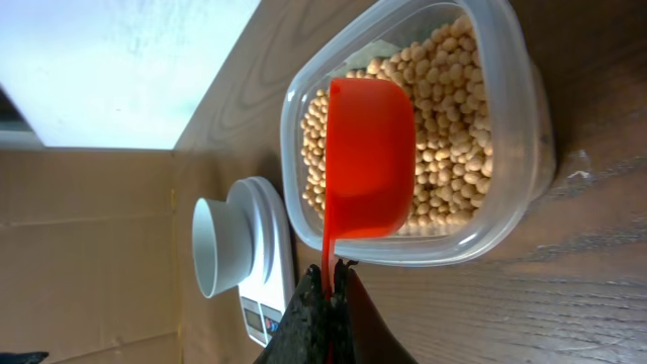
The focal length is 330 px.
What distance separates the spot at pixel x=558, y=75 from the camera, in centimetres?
That's 15.4 centimetres.
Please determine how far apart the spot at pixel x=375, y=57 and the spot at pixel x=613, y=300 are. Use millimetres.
Best guess: 156 millimetres.
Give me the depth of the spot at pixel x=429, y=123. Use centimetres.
It's about 16.1 centimetres away.
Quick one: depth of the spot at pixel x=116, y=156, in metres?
The camera is 1.075 metres from the spot at pixel x=116, y=156.
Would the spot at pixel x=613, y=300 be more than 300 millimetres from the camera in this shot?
No.
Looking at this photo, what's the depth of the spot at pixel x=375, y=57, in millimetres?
175 millimetres or so.
